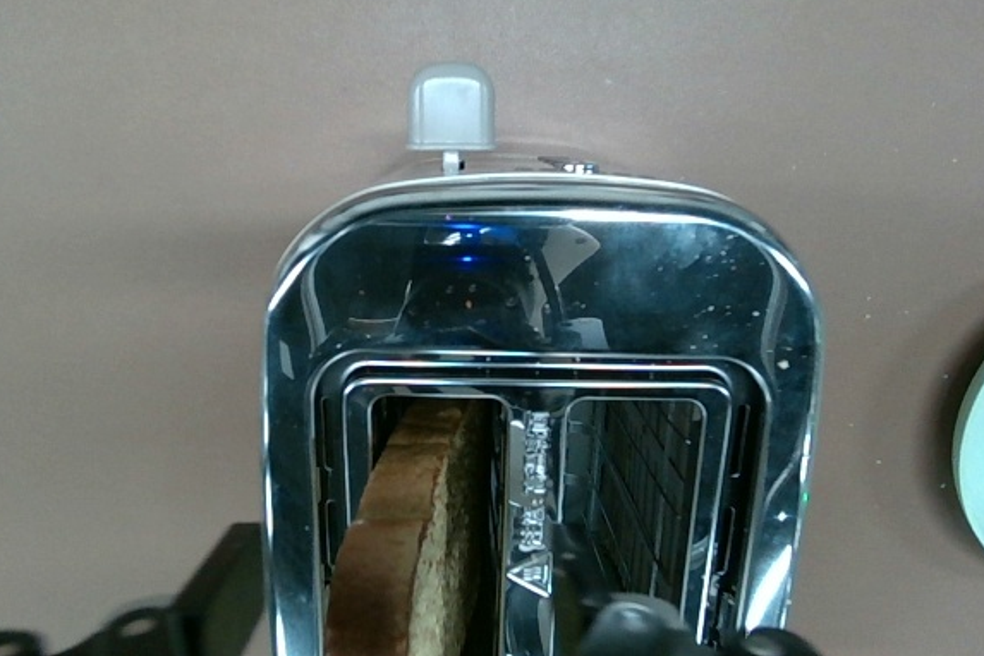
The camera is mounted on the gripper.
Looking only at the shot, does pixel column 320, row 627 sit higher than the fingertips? no
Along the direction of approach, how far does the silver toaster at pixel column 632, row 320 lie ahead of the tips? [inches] 0.3 in
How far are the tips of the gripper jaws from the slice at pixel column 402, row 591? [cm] 1.7 cm
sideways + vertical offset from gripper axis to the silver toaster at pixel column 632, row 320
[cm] right 5.7 cm; up 5.6 cm
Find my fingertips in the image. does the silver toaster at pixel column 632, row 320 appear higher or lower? higher
